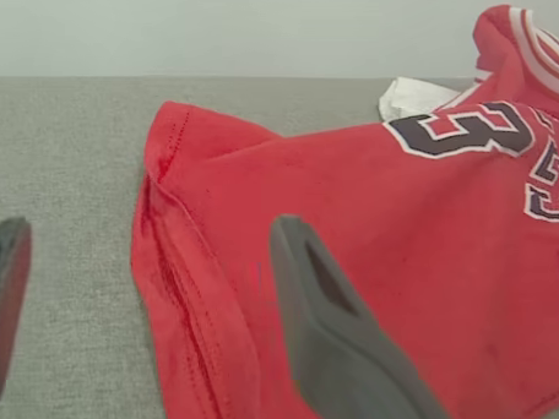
From the viewpoint of this shot, is the spot at (498,94) under 36 in away?
=> yep
Report the depth difference of the spot at (121,22) with respect to the spot at (511,194). No need to be exact.
=> 11 in
What is the distance between the camera and the spot at (259,381)? No need to be exact.
=> 8 in
Am I right that the spot at (555,54) is closer to the camera than the spot at (413,332), or not?
=> nope
If I'm looking through this camera, how far away is the spot at (336,375)? No need to be exact.
=> 3 in
What distance separates the spot at (498,94) from the spot at (336,375)? No need to be exact.
=> 15 in
Estimate the real-world distance between the spot at (413,332) and the spot at (259,381). No need to be exact.
=> 3 in
